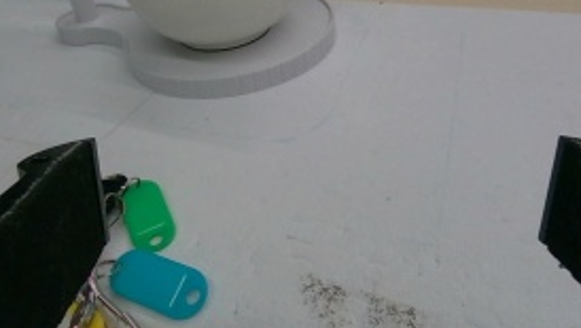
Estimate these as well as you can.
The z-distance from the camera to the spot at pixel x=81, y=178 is 0.083 m.
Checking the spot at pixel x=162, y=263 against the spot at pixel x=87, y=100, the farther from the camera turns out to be the spot at pixel x=87, y=100.
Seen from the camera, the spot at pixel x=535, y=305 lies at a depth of 0.183 m.
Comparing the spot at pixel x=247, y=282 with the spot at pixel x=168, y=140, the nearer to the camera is the spot at pixel x=247, y=282.
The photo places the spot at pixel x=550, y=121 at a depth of 0.261 m.
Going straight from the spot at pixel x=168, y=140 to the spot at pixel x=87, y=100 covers 0.089 m.
